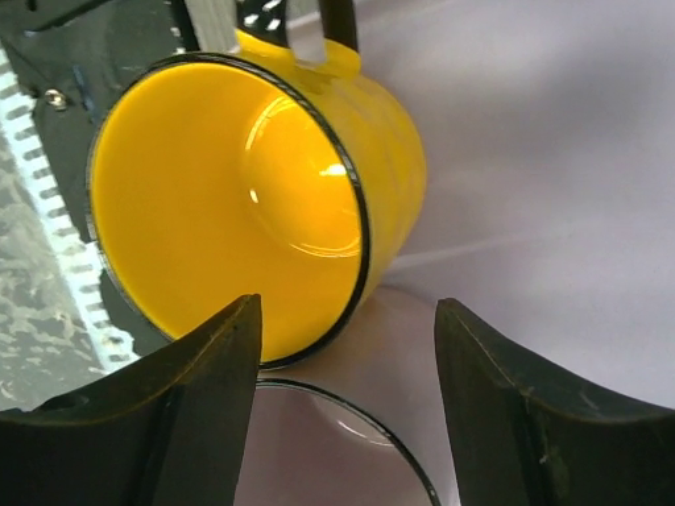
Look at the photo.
As for the spot at pixel <222, 225> and the spot at pixel <112, 185>, the farther away is the spot at pixel <222, 225>.
The range from the camera to the spot at pixel <224, 166> is 7.9 inches.
In this image, the spot at pixel <454, 123> is behind the spot at pixel <132, 378> by roughly 4.1 inches.
The range from the camera to the spot at pixel <375, 343> is 6.9 inches.
The segment joining the spot at pixel <224, 166> and the spot at pixel <454, 123> has a length of 3.5 inches.
Looking through the camera, the spot at pixel <620, 332> is about 7.6 inches away.
